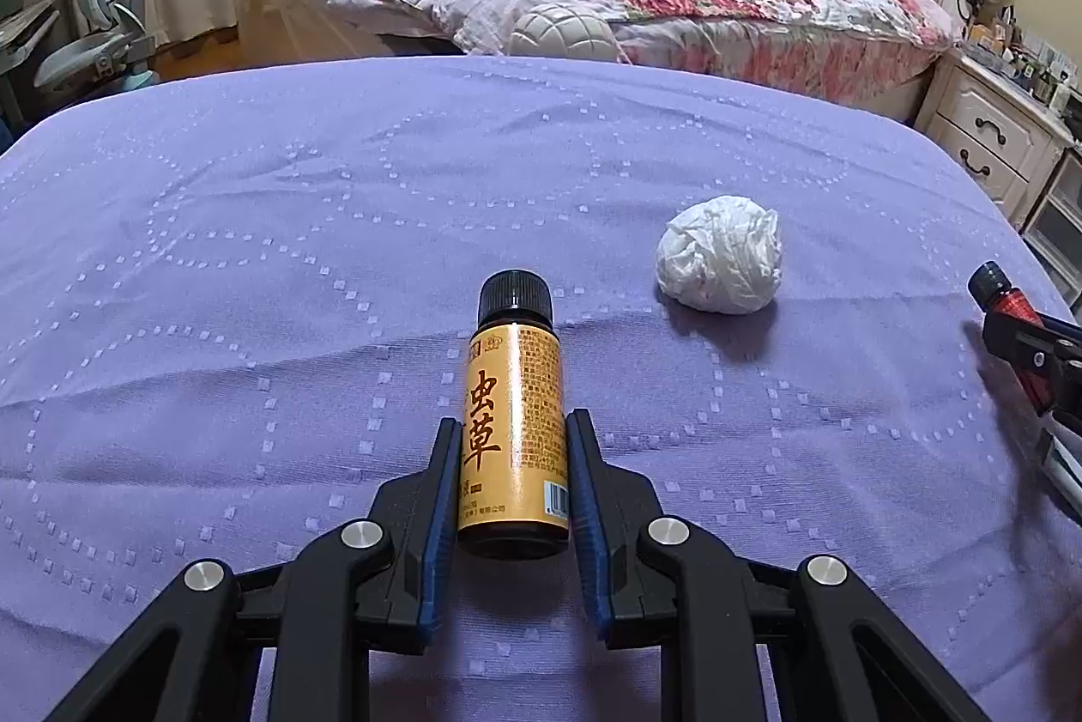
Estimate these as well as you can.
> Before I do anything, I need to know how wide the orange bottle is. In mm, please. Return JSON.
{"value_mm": 22}
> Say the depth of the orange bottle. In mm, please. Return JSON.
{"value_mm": 105}
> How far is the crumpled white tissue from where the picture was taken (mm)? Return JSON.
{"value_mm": 156}
